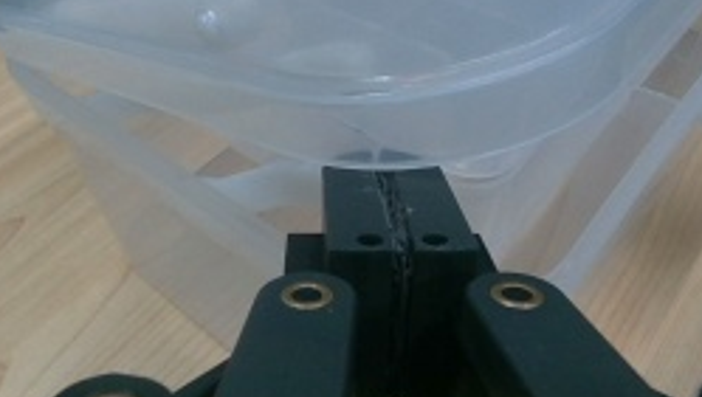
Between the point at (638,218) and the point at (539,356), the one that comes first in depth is the point at (539,356).
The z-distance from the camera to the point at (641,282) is 24.1 cm.
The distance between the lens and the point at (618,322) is 22.9 cm.
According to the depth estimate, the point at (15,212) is 27.8 cm from the camera.
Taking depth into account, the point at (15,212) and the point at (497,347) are 27.1 cm apart.
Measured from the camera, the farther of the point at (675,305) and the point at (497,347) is the point at (675,305).
